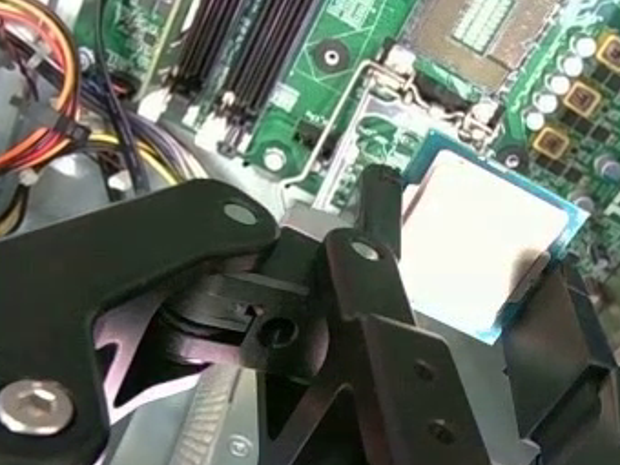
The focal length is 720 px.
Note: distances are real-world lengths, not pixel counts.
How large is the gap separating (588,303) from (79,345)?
0.098 metres

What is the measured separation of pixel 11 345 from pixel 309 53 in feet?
0.651

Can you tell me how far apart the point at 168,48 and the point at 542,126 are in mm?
129

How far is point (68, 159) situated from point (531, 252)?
0.206 meters

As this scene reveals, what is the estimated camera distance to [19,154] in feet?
0.784

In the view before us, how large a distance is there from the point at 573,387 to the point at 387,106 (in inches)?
6.21

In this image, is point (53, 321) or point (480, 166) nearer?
point (53, 321)

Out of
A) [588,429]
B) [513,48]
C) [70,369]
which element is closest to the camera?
[70,369]

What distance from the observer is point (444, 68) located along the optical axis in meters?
0.251

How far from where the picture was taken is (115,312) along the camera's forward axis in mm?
87

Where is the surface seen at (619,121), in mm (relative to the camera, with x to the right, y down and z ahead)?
(111, -41, 252)

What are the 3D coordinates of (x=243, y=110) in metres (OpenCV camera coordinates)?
(-0.023, -0.043, 0.265)

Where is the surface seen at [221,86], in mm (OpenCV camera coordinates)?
(-30, -50, 262)

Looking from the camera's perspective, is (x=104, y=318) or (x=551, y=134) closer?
(x=104, y=318)

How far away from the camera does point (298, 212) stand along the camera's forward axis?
0.283 meters

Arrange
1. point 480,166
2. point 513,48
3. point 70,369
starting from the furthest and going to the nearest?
point 513,48 > point 480,166 > point 70,369

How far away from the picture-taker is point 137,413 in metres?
0.304

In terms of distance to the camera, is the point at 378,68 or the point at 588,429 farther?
the point at 378,68

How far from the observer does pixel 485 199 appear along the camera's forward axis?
143 mm

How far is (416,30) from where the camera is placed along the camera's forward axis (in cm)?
24.7

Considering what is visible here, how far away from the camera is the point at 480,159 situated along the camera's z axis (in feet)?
0.462

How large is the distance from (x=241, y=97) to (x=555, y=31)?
4.34 inches

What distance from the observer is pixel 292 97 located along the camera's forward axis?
0.866ft
